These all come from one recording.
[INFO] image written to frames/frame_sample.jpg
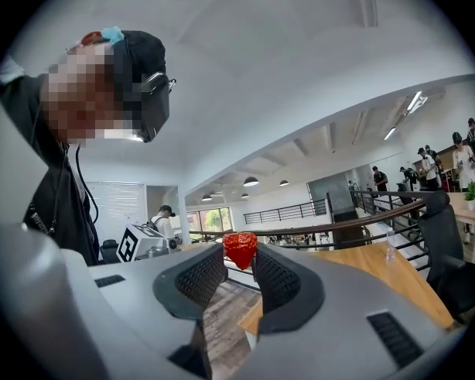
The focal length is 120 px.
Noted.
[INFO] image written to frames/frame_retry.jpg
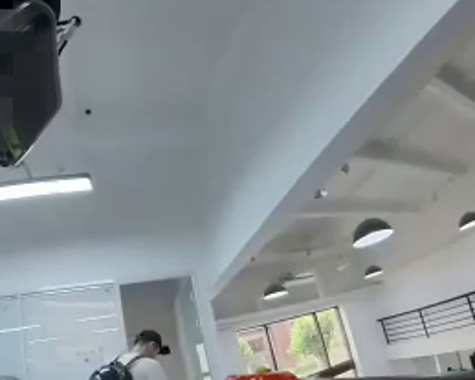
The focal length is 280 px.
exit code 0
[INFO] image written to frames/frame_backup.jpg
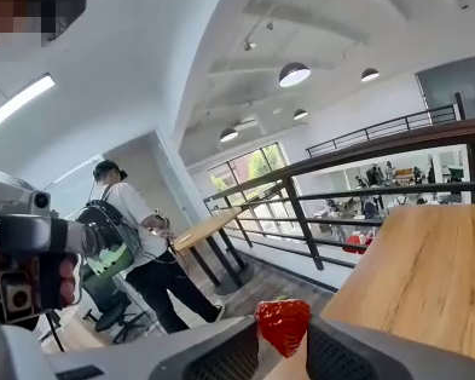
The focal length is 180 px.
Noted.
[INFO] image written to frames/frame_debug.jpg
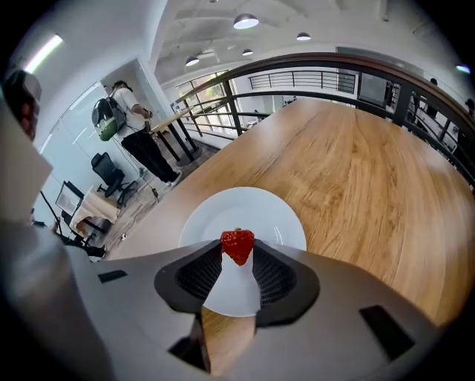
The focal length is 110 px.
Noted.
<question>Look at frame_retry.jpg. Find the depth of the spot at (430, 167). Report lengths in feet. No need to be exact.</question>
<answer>Looking through the camera, the spot at (430, 167) is about 13 feet away.</answer>
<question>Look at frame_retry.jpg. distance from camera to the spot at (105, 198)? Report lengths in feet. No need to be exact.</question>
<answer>The distance from the camera to the spot at (105, 198) is 10 feet.</answer>
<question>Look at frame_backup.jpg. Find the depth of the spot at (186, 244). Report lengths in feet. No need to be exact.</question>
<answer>The picture puts the spot at (186, 244) at a depth of 5 feet.</answer>
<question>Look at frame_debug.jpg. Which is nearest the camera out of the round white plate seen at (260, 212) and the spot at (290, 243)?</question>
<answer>Between the round white plate seen at (260, 212) and the spot at (290, 243), the one more in the foreground is the spot at (290, 243).</answer>
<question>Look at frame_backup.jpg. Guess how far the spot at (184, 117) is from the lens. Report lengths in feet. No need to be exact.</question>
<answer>Relative to the camera, the spot at (184, 117) sits at a depth of 8 feet.</answer>
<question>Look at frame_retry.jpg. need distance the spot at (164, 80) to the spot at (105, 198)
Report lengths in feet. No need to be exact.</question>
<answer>Measured in 3D, the distance from the spot at (164, 80) to the spot at (105, 198) is 5 feet.</answer>
